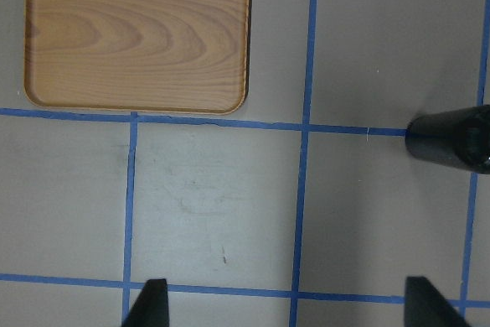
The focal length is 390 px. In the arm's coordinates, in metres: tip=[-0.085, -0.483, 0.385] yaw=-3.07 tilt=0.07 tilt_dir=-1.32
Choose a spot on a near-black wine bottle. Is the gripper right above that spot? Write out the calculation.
Near-black wine bottle: pixel (475, 139)
Spot straight below the gripper: (266, 178)
Error right in the picture ≈ 0.202 m
Error up in the picture ≈ 0.056 m
Picture right, in the arm's axes = (cos(yaw), sin(yaw)) = (cos(-3.07), sin(-3.07)) = (-0.997, -0.072)
Picture up, in the arm's axes = (-sin(yaw), cos(yaw)) = (0.072, -0.997)
Move = error right × picture right + error up × picture up = 0.202 × (-0.997, -0.072) + 0.056 × (0.072, -0.997) = (-0.197, -0.070) m
Goal = tip + move = (-0.085, -0.483) + (-0.197, -0.070) = (-0.282, -0.553) m
Distance to move = √((-0.197)² + (-0.070)²) = 0.209 m
Lined up (within 0.02 m)? 0.209 ≥ 0.02, so no
